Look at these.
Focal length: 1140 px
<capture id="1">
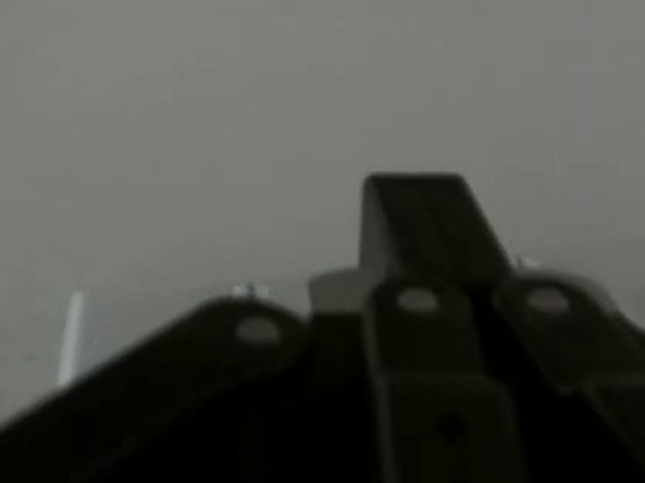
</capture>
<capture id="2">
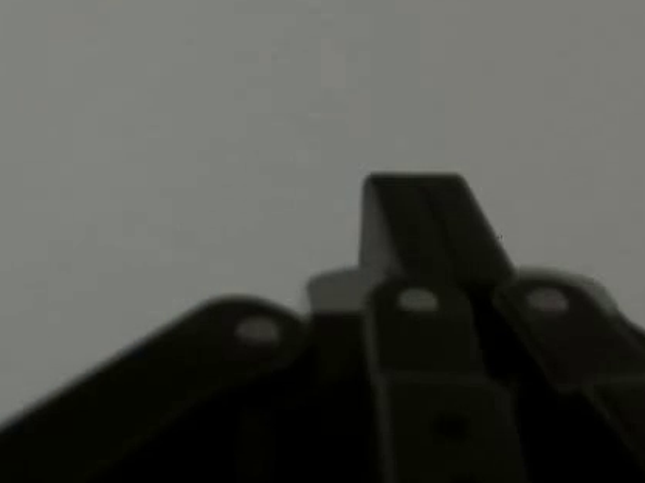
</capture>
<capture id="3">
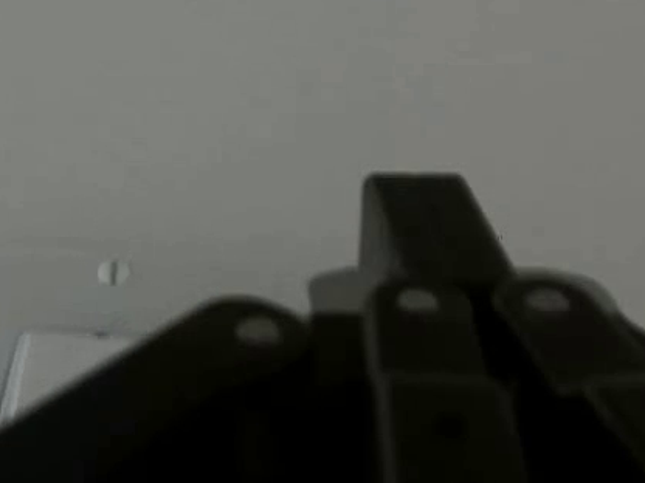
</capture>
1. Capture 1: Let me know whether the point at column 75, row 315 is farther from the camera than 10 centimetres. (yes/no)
yes
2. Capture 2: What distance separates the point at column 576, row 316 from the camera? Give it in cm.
Depth: 13.0 centimetres.
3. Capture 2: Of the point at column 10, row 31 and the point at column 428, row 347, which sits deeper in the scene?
It's the point at column 10, row 31.
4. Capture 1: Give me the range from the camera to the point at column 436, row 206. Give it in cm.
It's about 15.7 centimetres away.
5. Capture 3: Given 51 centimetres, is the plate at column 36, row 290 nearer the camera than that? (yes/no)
yes
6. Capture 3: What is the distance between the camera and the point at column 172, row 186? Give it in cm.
I'd estimate 27.2 centimetres.
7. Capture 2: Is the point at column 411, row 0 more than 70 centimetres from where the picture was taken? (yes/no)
no
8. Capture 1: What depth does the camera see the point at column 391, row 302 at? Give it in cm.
Roughly 12.9 centimetres.
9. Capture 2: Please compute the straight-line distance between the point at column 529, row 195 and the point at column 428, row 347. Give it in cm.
18.2 centimetres or so.
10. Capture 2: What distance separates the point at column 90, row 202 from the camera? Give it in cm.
It's roughly 30.3 centimetres from the lens.
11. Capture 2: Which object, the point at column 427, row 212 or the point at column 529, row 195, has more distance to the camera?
That's the point at column 529, row 195.
